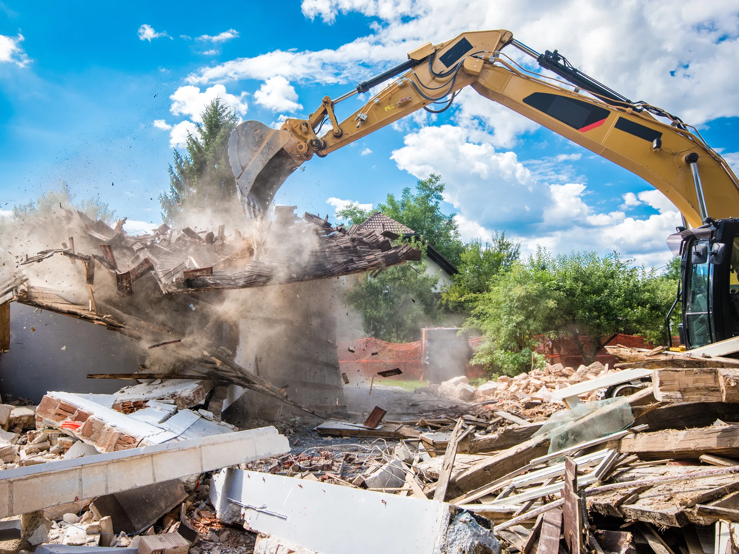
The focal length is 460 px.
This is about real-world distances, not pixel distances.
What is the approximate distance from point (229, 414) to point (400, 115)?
6.04 m

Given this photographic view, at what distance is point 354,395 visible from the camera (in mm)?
13527

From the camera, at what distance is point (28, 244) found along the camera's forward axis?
7.39m

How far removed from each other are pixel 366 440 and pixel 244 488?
3.71 meters

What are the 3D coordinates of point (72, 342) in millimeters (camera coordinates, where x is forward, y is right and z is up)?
(7582, -4947, -1082)

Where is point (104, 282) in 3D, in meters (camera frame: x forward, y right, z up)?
(6.84, -3.98, -0.08)

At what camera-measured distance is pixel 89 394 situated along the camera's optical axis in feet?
21.1

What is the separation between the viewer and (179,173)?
28217 millimetres

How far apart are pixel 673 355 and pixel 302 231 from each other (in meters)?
5.93

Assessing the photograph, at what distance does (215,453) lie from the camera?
14.0ft

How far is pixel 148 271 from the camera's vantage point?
271 inches

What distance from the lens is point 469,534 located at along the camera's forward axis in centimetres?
283

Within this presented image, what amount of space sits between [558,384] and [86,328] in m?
9.56

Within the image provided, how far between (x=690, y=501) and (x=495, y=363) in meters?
13.7

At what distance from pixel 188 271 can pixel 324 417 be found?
4594mm

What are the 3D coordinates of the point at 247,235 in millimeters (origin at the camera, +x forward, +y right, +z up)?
(8221, -2191, 740)

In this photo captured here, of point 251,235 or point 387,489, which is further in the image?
point 251,235

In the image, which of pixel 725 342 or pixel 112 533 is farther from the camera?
pixel 725 342

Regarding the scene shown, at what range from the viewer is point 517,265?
16.7 metres

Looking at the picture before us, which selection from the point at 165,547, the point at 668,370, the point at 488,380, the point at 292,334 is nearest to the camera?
the point at 165,547

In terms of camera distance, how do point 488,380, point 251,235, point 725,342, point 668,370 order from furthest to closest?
1. point 488,380
2. point 251,235
3. point 725,342
4. point 668,370

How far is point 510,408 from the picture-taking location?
9078 mm

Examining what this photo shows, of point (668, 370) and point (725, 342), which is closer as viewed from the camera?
point (668, 370)
